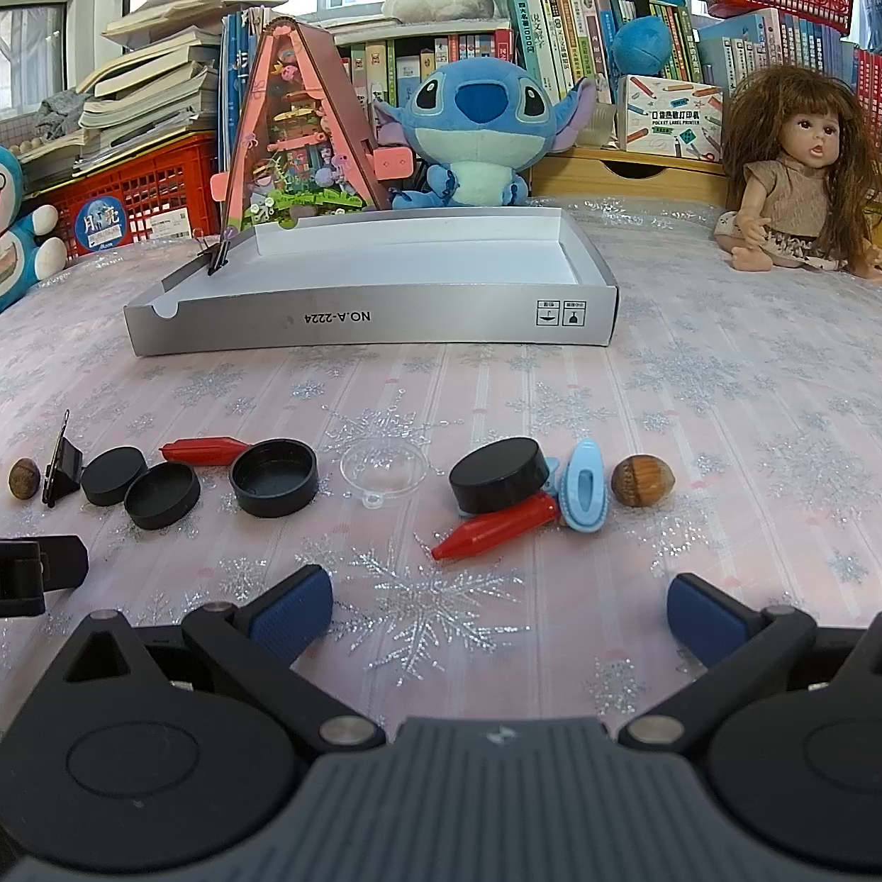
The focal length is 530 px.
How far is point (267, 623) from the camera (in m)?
0.096
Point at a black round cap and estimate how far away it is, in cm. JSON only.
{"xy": [500, 475], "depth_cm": 17.0}
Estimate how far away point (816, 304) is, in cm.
37.8
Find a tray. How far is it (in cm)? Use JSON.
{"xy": [464, 289], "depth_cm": 26.6}
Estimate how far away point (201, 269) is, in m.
0.357
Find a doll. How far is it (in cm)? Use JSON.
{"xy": [799, 154], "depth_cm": 41.3}
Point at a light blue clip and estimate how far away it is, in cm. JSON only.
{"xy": [582, 494], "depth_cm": 18.0}
